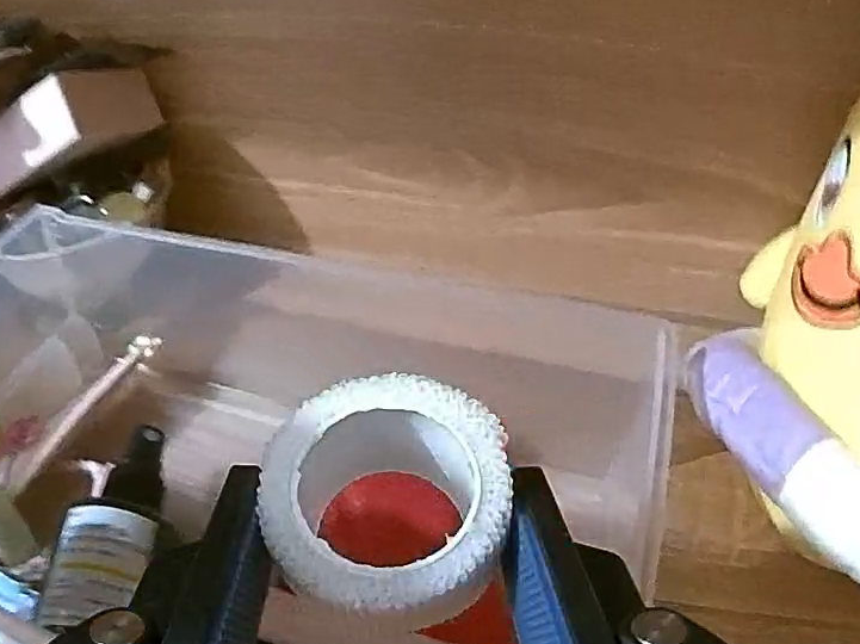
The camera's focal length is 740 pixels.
i wonder if the white tape roll is wider than 8.6 centimeters
(Y/N)
=> N
Which is further off, the box located at column 70, row 117 or the white tape roll? Answer in a sentence.
=> The box is further.
